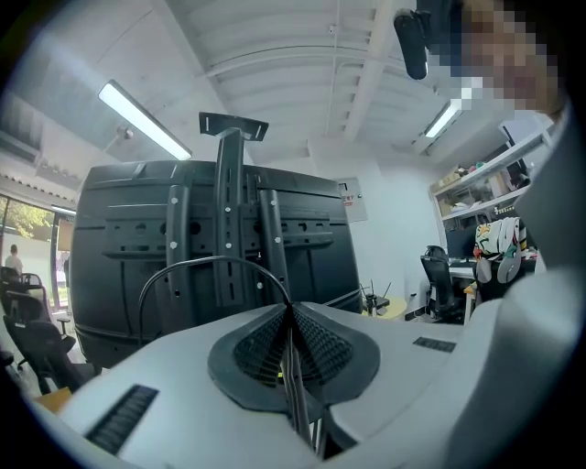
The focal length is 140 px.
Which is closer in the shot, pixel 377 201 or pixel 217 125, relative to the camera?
pixel 217 125

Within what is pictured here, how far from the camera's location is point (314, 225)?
1.455 ft

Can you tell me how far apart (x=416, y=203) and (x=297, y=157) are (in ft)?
6.650

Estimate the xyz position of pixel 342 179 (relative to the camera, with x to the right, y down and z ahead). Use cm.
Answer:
(69.2, -69.0, 171.5)

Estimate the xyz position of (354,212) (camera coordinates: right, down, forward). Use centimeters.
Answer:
(79.9, -23.4, 163.1)

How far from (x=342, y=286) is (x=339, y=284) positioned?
2.6cm

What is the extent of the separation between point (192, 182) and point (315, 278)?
54.5cm

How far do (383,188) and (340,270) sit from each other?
1711 millimetres

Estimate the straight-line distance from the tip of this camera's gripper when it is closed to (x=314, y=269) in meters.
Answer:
0.415

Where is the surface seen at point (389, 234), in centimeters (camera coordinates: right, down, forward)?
(127.0, 3.1, 156.0)

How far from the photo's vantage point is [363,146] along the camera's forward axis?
1.797 meters

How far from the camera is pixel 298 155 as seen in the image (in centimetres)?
205.3

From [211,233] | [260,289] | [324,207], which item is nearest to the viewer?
[211,233]

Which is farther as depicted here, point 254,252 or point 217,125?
point 217,125

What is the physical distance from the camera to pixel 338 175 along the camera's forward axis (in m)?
1.738

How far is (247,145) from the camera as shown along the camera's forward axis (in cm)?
186.0

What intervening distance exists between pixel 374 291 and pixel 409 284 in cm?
62.1

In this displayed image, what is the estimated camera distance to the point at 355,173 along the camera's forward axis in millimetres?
1720

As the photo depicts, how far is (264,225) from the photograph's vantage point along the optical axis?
1.068 ft

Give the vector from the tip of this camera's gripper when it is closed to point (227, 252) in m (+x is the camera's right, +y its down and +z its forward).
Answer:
(-0.157, -0.005, 0.196)

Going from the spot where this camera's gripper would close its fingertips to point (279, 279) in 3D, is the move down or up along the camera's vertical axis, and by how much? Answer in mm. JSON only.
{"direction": "down", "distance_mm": 57}

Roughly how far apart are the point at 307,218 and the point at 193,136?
2049mm

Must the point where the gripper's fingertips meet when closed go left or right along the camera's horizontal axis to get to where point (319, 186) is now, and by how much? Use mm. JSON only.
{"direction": "right", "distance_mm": 128}

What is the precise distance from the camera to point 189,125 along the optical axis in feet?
3.991

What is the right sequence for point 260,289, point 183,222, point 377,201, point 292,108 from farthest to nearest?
1. point 377,201
2. point 292,108
3. point 260,289
4. point 183,222

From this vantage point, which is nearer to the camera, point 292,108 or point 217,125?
point 217,125

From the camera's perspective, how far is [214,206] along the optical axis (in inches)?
12.38
